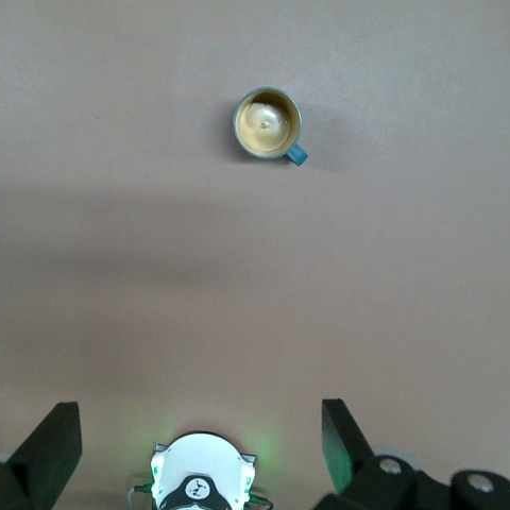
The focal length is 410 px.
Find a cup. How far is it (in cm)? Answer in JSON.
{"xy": [266, 121], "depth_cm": 57.7}
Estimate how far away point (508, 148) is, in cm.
56.8
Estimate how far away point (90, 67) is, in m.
0.570
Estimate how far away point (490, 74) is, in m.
0.543
